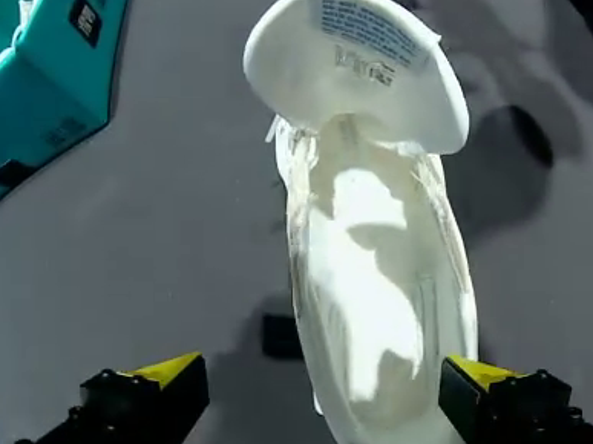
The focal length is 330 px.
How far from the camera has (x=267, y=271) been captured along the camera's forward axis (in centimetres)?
22.8

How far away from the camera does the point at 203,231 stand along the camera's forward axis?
0.794 feet

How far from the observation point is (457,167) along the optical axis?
0.736 ft

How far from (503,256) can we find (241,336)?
20.2cm

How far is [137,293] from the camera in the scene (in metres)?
0.240

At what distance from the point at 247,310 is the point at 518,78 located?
31.7 cm

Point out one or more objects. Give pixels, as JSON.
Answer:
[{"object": "shoe", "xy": [380, 293]}]

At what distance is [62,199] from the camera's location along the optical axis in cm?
27.5

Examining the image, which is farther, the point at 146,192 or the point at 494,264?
the point at 146,192

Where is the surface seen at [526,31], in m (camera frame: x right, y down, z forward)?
(0.243, -0.222, 0.246)

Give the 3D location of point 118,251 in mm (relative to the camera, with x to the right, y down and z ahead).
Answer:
(-155, 23, 250)

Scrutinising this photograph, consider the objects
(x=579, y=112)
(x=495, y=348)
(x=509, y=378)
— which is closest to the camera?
(x=509, y=378)

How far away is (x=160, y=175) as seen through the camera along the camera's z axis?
0.259 m

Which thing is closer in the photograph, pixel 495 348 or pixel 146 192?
pixel 495 348

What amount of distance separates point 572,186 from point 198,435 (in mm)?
378

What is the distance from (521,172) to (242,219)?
225mm

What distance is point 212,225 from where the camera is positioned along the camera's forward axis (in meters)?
0.242

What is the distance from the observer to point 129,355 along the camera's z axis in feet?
0.753
